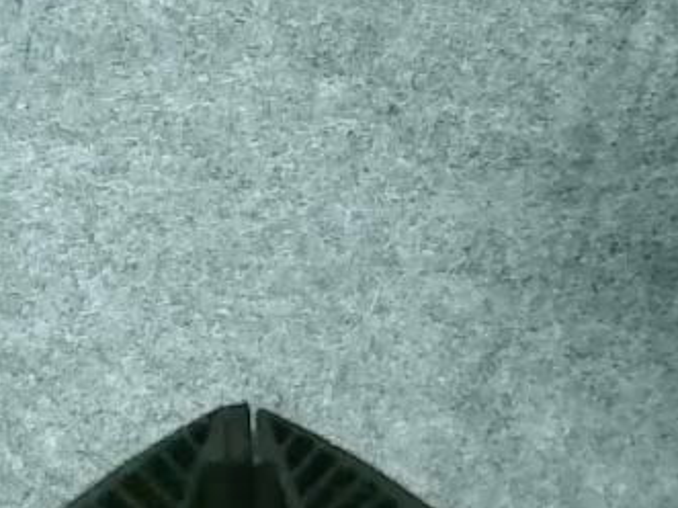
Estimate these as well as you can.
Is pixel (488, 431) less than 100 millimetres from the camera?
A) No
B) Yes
A
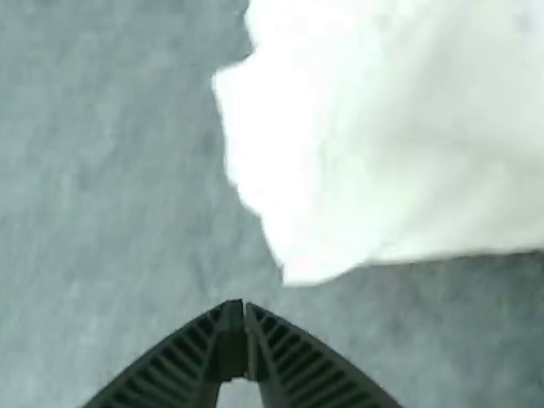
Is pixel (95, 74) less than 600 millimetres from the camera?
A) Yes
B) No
A
